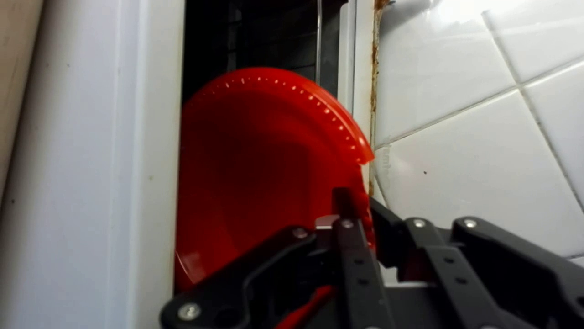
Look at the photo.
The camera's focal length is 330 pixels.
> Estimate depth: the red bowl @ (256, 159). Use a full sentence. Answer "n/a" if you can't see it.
The depth of the red bowl @ (256, 159) is 0.207 m.
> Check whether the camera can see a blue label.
No.
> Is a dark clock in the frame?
No.
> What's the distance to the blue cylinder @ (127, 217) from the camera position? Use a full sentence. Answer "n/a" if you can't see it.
n/a
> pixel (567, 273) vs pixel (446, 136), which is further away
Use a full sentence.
Seen from the camera, of pixel (567, 273) and pixel (446, 136) the further one is pixel (446, 136).
